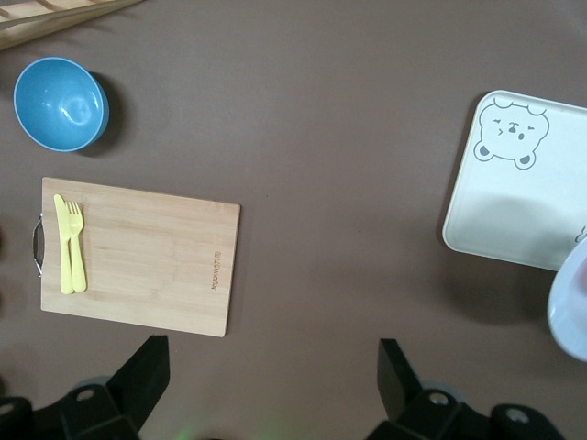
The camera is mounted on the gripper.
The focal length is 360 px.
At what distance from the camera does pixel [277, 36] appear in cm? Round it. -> 55 cm.
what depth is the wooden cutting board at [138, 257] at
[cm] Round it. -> 60 cm.
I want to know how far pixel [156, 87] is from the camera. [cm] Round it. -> 57 cm.
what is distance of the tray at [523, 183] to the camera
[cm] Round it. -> 59 cm.
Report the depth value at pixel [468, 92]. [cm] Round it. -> 57 cm.
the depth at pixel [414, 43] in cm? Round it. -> 55 cm.
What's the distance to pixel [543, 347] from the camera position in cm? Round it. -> 64 cm.
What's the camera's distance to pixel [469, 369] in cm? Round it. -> 65 cm.
